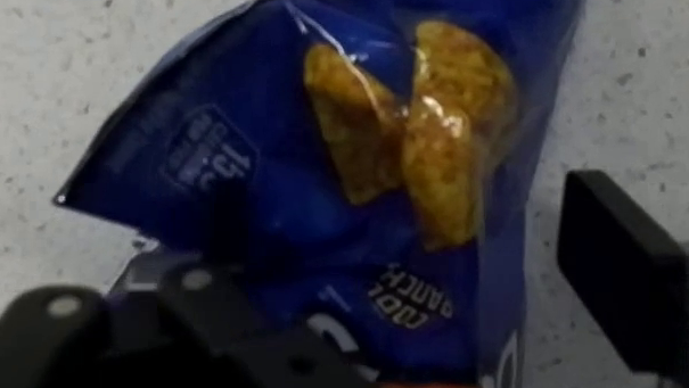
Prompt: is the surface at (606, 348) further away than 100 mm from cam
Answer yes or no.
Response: yes

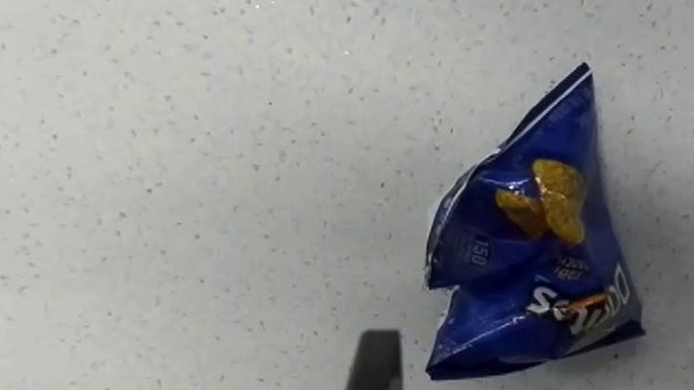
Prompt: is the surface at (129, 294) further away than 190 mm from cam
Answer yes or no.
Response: yes

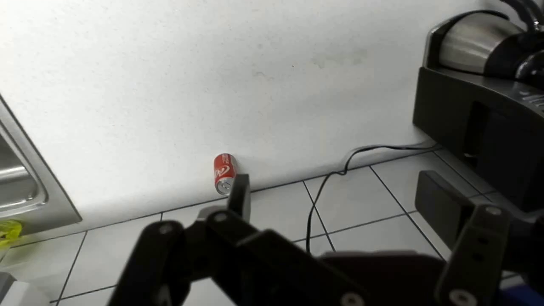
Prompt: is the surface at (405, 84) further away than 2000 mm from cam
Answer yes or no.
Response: no

